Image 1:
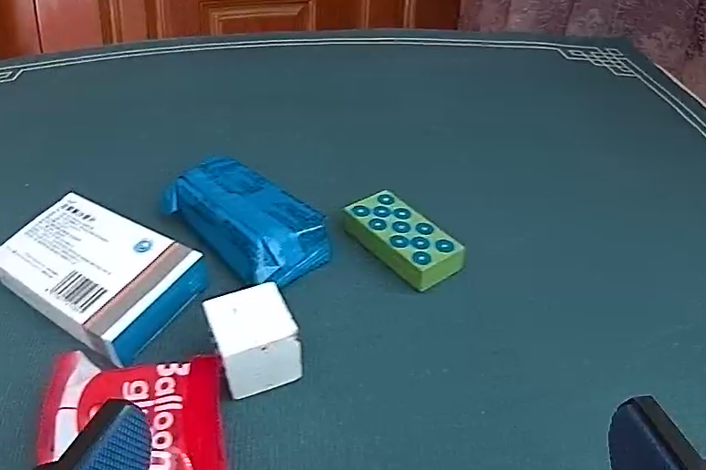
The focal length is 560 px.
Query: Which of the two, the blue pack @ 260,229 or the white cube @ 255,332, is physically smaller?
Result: white cube
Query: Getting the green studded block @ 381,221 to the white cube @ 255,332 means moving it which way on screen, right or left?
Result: left
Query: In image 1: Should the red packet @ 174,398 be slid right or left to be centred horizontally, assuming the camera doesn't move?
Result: right
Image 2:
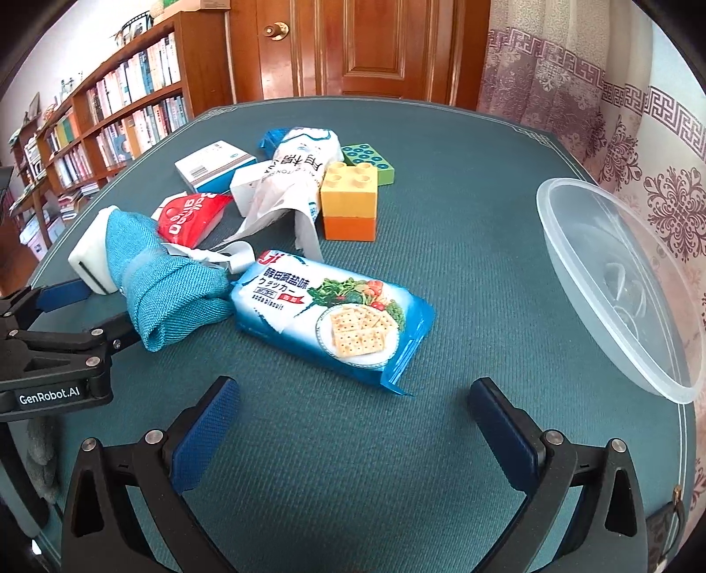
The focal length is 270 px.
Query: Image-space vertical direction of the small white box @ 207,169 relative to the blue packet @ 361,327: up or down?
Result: up
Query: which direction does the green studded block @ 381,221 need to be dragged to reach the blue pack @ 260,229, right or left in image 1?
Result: left
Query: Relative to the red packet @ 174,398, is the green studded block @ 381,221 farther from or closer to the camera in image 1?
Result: farther
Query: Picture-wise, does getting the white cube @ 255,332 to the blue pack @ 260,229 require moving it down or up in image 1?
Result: up
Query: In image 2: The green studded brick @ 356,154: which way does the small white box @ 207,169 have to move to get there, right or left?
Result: right
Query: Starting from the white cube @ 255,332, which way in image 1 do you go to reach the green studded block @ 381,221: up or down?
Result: up
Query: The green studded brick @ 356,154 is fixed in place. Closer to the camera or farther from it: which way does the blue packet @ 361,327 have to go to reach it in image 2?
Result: farther
